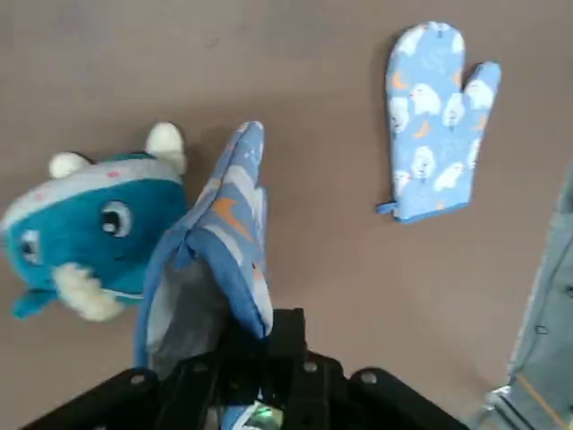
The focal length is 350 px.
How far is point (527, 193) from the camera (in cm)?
59.3
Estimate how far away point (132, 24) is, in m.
0.338
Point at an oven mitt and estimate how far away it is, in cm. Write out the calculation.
Pixel: (439, 118)
Edge pixels: (407, 222), (454, 28)
Size in pixels = sqrt((454 - 407)**2 + (222 - 28)**2) = 200 px
True size ~ 25.7 cm
Distance = focal length * true size / size in pixels = 350 * 25.7 / 200 = 45.0 cm
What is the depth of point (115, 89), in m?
0.355
